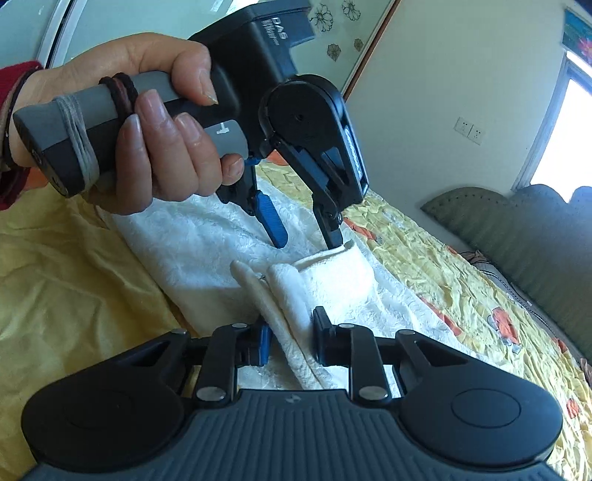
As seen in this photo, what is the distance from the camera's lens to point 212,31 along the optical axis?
0.10 m

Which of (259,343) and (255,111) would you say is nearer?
(259,343)

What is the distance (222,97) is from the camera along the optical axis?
121 mm

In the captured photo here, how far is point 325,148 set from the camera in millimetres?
141

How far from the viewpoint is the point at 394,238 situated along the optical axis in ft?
1.56

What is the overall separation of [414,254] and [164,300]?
15.98 inches

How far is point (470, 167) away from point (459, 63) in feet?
2.05

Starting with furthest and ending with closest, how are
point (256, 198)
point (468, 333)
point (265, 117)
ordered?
point (468, 333) → point (256, 198) → point (265, 117)

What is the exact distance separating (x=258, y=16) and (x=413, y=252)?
423mm

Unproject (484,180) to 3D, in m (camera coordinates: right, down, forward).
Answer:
(1.010, -0.356, 1.179)

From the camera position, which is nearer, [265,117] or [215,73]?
[215,73]

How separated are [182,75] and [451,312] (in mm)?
374

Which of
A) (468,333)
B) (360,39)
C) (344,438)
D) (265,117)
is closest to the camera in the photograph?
(344,438)

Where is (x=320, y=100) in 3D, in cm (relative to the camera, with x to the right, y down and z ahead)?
(1.3, -7.0, 11.9)

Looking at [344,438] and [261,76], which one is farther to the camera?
[261,76]

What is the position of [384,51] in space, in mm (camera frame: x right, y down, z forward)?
(559, -1199, 1310)

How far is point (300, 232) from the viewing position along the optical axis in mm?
273

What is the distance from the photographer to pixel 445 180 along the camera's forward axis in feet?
4.26

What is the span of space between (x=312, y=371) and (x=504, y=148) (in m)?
1.59

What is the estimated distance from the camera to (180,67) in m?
0.09

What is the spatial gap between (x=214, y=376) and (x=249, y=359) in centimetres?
3.0

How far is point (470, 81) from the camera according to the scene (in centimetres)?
109.8

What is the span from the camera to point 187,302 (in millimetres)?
135
